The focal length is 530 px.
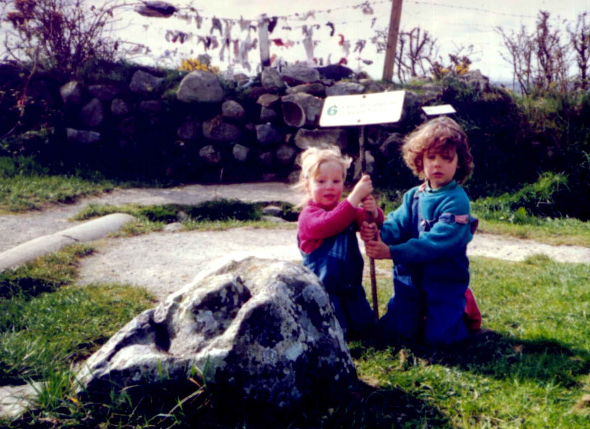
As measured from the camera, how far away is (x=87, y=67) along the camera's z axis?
32.0ft

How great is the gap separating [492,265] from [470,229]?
202cm

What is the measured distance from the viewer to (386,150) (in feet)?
28.2

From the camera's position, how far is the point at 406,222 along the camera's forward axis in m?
3.16

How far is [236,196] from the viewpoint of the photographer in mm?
7711

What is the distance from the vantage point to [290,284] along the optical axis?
7.62 feet

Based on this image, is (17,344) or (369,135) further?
(369,135)

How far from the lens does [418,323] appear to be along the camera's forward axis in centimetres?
309

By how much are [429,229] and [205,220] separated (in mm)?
3877

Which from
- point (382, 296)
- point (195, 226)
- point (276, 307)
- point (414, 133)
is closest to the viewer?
point (276, 307)

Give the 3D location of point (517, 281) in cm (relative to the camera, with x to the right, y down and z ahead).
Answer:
(177, 53, 418)

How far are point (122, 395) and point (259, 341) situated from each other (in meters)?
0.59

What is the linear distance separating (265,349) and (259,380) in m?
0.12

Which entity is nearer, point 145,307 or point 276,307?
point 276,307

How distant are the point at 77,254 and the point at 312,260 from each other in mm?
2663

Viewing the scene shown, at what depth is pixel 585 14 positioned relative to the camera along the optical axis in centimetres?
936

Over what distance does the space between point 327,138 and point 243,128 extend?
1.60 m

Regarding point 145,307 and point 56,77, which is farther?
point 56,77

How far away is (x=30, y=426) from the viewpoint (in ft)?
6.83

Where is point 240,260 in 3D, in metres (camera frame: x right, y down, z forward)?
(-0.28, 0.24, 2.71)

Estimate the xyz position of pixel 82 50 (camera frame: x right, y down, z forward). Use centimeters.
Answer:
(-402, -311, 999)

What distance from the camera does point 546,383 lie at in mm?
2514

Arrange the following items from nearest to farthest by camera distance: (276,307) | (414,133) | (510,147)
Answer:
(276,307)
(414,133)
(510,147)
